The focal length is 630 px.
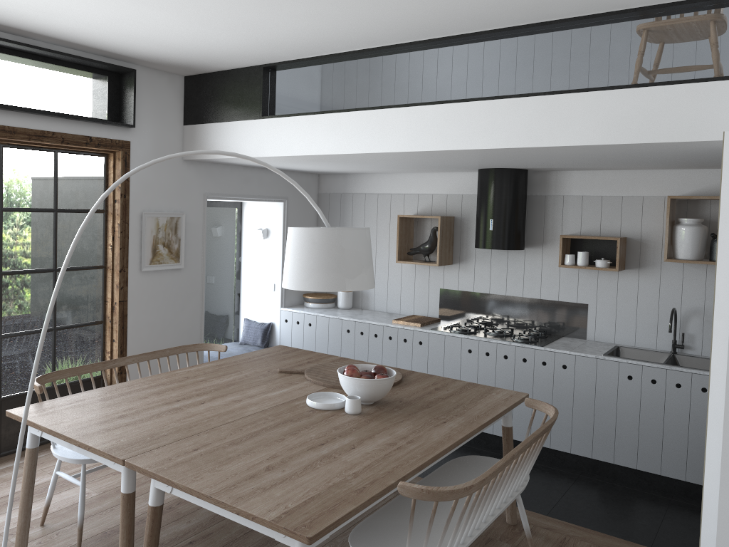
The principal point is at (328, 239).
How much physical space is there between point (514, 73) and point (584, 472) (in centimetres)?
301

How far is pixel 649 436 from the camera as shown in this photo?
4436 mm

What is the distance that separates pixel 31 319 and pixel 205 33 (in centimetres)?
234

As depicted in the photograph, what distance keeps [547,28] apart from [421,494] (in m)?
2.66

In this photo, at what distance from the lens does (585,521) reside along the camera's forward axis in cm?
394

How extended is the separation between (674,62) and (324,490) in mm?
2690

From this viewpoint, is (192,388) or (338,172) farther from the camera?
(338,172)

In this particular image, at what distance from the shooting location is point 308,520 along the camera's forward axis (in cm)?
205

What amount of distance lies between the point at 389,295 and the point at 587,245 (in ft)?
6.45

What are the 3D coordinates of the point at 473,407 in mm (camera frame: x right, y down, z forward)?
(766, 880, 3313)

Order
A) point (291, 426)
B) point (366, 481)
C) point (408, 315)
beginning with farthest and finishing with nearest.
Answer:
1. point (408, 315)
2. point (291, 426)
3. point (366, 481)

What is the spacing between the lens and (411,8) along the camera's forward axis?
334 centimetres

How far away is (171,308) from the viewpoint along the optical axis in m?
5.28

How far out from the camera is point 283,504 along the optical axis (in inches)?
85.0

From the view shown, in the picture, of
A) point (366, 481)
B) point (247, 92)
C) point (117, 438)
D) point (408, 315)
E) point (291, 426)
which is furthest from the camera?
point (408, 315)

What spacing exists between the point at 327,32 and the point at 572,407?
10.7 ft

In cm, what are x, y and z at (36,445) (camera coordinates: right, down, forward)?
(-142, 100, 306)

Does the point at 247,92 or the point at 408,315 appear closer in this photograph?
the point at 247,92

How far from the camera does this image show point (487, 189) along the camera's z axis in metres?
5.27

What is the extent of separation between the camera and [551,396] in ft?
15.9

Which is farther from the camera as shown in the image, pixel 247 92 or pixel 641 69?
pixel 247 92

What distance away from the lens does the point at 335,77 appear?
444cm

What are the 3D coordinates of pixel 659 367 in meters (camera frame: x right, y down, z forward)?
(2.32, 0.89, 4.39)
